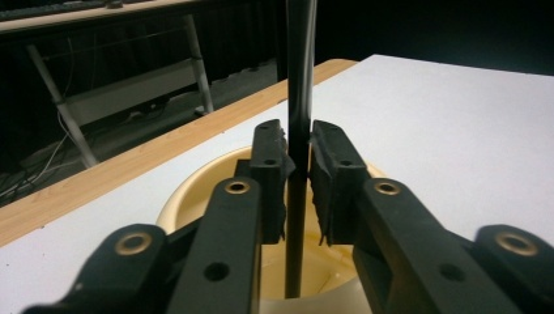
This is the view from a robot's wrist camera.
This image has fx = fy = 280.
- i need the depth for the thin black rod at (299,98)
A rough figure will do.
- approximately 94 mm
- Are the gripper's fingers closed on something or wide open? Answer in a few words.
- Closed on a rod
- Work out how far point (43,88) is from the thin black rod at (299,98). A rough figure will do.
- approximately 1639 mm
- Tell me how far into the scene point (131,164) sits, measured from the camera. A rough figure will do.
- approximately 345 mm
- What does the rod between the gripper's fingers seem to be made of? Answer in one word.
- Metal
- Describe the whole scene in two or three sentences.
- A black gripper holds a dark, shiny rod over a pale yellow, round container on a white tabletop with a wood-coloured edge. The lower end of the rod reaches down into the container. The background is dark, with another table or stand and some cables at the left.
